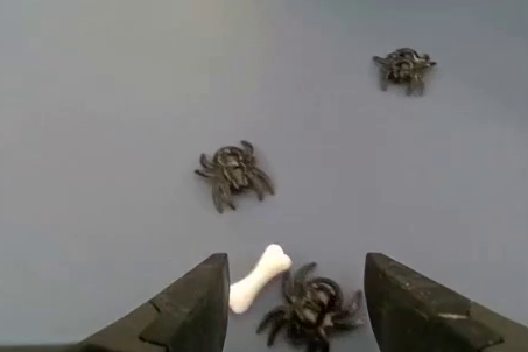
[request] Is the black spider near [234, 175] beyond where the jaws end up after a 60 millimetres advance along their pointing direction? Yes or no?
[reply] No
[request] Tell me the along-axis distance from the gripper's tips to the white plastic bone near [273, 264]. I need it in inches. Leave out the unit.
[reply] 0.5
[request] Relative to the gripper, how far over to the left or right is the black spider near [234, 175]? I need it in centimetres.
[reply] left: 2.2
